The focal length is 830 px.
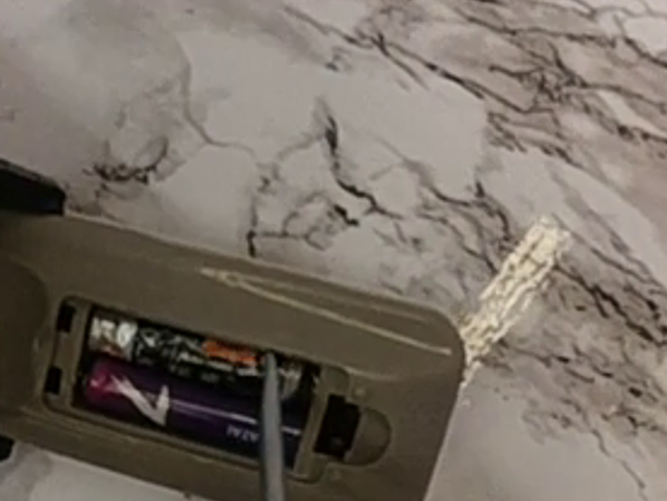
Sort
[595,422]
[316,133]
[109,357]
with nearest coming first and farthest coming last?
[109,357]
[595,422]
[316,133]

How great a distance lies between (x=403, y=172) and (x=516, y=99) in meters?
0.037

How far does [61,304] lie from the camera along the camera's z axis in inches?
5.93

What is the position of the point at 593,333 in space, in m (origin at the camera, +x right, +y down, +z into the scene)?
(0.061, 0.019, 0.189)

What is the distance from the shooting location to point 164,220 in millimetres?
194

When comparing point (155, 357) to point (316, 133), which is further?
point (316, 133)

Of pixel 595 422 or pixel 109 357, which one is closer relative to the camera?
pixel 109 357

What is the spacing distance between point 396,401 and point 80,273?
0.209ft

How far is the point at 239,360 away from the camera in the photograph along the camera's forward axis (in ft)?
0.503

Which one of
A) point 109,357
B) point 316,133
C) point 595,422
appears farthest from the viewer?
point 316,133

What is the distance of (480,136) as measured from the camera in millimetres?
205

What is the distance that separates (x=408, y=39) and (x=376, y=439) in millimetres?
109

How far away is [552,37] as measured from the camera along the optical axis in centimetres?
21.5

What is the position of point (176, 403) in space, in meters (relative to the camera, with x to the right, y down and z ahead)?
(-0.030, 0.029, 0.154)

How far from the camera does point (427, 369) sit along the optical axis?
153mm

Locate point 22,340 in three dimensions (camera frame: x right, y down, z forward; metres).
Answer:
(-0.059, 0.017, 0.150)

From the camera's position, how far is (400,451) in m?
0.154

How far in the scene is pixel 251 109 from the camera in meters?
0.205

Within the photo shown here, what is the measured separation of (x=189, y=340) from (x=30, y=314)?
0.102 feet

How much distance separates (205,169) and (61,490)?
0.083 m

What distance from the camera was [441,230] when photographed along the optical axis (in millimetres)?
196

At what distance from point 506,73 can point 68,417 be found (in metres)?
0.137
